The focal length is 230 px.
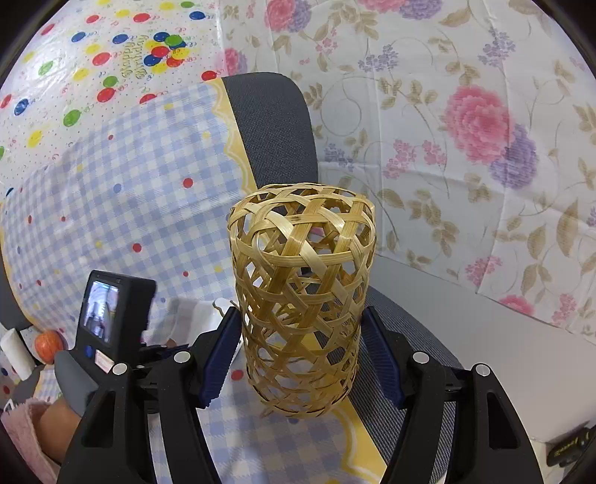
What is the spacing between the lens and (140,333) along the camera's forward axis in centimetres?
13.0

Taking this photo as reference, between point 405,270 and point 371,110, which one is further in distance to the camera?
point 405,270

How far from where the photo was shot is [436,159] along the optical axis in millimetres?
281

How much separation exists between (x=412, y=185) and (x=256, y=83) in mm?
306

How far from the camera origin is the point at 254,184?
1.059ft

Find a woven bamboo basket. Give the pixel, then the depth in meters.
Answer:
[301,290], 0.092 meters

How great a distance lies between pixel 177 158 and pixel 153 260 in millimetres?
161

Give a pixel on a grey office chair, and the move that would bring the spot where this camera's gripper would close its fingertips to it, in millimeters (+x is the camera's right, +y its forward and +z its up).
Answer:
(272, 130), offset (-44, 181, 222)

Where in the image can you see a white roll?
(16, 353)

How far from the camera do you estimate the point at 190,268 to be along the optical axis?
33.2 cm

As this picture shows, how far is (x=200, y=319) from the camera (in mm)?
296

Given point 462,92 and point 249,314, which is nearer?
point 249,314

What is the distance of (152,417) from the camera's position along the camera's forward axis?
0.159 metres

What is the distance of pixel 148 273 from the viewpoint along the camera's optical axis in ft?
1.013

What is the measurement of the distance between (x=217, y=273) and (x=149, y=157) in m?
0.214

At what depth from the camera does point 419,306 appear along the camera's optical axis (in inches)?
14.99

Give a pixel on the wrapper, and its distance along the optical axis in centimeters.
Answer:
[186, 312], 30.1 centimeters

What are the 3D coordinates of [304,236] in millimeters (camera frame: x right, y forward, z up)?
(2, 87, 6)

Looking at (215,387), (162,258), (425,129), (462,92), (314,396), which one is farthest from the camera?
(162,258)

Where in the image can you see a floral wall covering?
(465, 130)

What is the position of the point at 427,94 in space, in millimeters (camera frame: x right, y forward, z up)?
(185, 236, 232)

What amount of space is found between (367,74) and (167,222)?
1.306 feet
